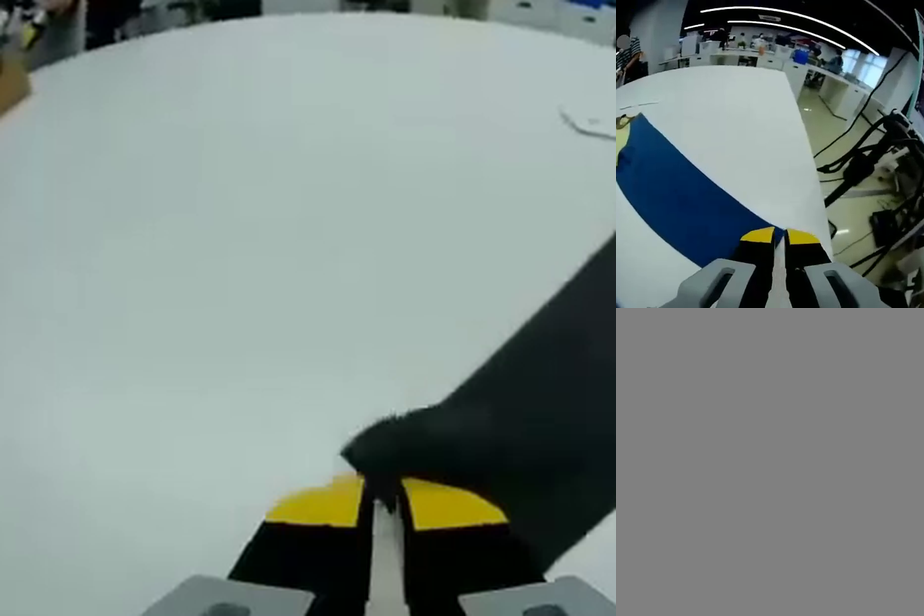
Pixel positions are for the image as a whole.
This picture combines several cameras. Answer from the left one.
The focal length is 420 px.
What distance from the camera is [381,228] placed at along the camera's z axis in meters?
0.263

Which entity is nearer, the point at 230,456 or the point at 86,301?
the point at 230,456

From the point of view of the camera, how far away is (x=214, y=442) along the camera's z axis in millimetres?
177

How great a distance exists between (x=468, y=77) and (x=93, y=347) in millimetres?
527

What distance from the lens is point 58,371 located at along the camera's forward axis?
214 mm

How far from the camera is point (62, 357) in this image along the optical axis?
0.724 feet

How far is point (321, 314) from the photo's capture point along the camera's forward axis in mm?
220

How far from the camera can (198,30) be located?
773mm

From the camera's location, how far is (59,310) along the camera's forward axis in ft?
0.815

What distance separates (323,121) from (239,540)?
0.367 metres

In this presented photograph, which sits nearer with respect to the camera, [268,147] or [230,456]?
[230,456]

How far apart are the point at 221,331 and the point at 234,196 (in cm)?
13.0

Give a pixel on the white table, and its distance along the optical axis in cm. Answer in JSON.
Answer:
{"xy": [187, 234], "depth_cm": 28.2}

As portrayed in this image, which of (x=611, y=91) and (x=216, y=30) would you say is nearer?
(x=611, y=91)

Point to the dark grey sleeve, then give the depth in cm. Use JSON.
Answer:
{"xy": [602, 373], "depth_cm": 16.7}

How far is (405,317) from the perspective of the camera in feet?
0.697

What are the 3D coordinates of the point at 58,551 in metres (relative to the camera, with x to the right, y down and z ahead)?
(-0.121, 0.109, 0.144)

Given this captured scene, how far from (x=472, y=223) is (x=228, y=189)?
0.184 m

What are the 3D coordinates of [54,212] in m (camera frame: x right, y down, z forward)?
(-0.244, -0.087, 0.339)
